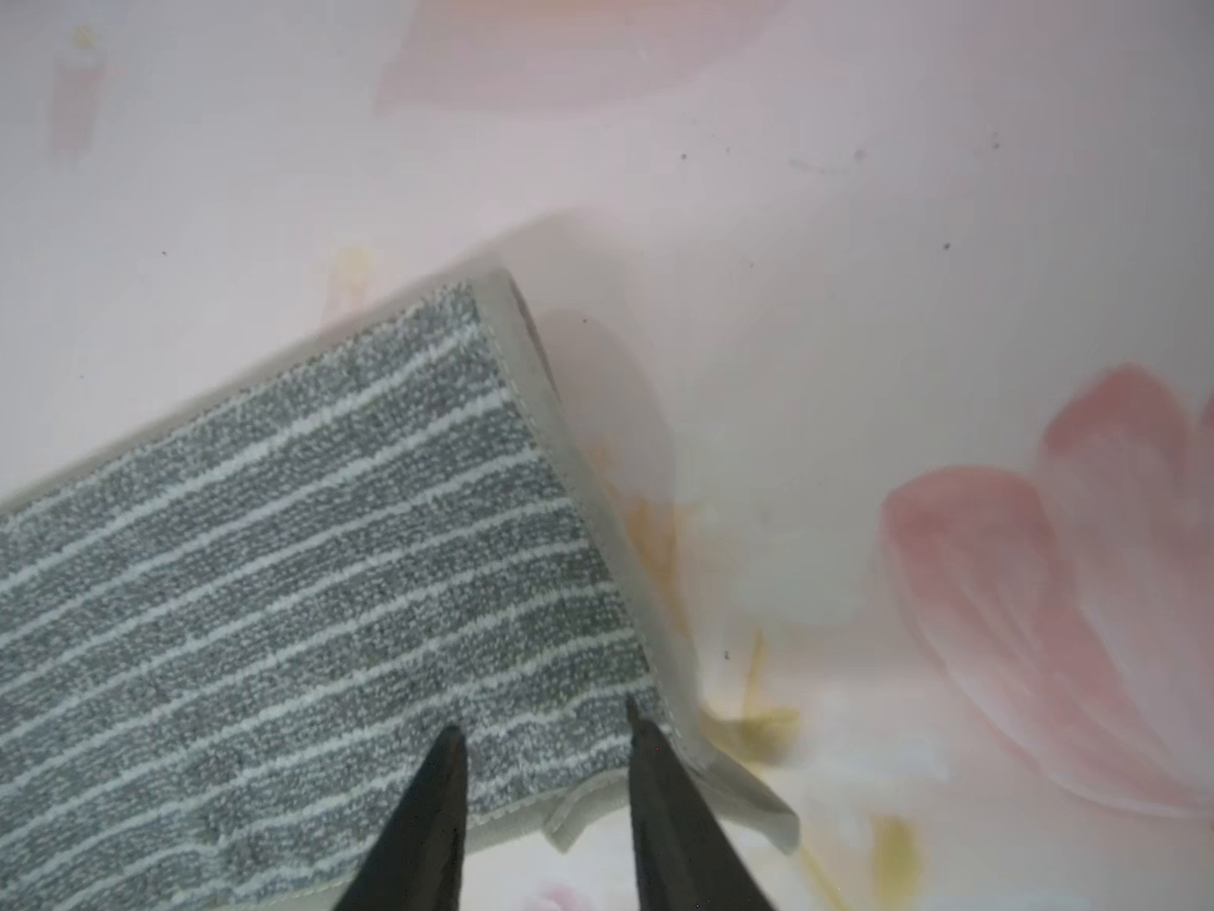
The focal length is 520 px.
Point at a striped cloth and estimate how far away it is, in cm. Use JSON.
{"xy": [127, 711], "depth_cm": 14.9}
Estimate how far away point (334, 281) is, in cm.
14.3
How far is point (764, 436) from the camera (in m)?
0.13
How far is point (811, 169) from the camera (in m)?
0.13
